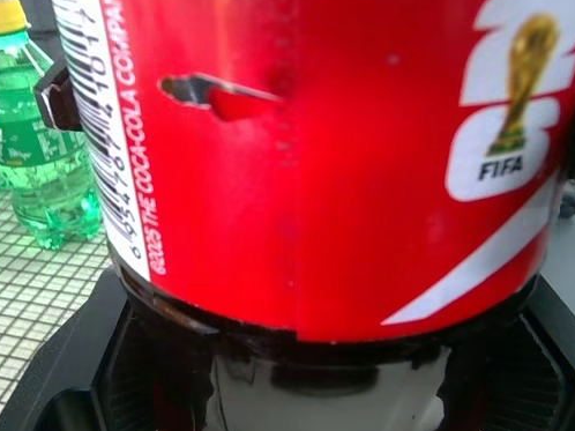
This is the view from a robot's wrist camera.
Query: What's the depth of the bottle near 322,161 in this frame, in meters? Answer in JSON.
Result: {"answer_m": 0.047}
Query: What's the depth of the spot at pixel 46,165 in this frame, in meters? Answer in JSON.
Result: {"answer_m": 0.276}
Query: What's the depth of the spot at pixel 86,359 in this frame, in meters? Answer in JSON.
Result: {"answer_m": 0.061}
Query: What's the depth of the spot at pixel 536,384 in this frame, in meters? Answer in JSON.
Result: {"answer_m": 0.065}
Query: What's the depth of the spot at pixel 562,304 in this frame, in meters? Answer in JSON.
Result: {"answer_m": 0.071}
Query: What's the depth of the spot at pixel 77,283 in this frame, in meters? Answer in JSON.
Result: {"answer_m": 0.291}
